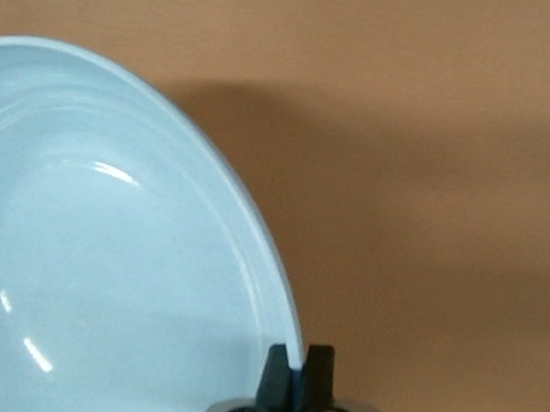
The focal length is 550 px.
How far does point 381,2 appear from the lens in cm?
24.7

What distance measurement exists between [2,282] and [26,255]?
0.046ft

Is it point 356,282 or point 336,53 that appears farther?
point 356,282

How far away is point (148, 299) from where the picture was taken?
177mm

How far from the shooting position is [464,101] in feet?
0.83

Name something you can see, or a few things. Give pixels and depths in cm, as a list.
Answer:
- blue plate [68,279]: 18.7 cm

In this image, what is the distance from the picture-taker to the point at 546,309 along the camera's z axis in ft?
0.89

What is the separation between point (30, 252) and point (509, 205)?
208 millimetres

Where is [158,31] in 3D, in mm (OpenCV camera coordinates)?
(-55, -83, 267)

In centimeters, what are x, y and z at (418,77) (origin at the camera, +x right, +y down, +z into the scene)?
(6.8, -6.1, 25.3)

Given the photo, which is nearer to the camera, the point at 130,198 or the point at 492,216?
the point at 130,198

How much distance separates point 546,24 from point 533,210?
0.09 m

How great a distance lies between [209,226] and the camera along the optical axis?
0.545 ft

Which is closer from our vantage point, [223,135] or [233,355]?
[233,355]

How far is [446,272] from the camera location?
0.28 m

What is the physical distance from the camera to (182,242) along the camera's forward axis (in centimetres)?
17.0

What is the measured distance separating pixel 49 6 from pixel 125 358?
17.9 cm

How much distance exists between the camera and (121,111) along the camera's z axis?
0.17m
